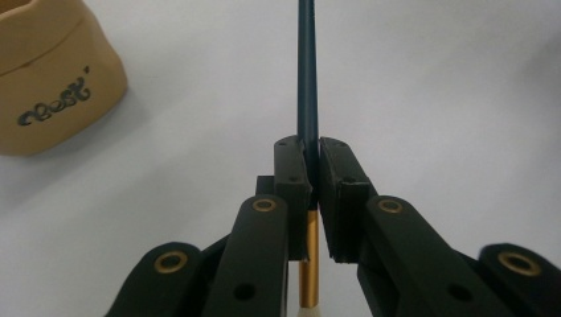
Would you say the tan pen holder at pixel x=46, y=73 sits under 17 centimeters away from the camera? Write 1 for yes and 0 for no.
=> 1
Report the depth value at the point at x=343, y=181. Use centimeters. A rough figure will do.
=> approx. 8 centimeters
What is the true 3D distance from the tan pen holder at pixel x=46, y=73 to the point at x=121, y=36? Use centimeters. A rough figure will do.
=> approx. 8 centimeters
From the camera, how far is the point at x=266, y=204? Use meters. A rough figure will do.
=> approx. 0.07 meters
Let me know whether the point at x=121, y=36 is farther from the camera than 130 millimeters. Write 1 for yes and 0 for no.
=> 1
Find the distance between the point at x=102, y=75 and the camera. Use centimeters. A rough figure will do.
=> approx. 15 centimeters
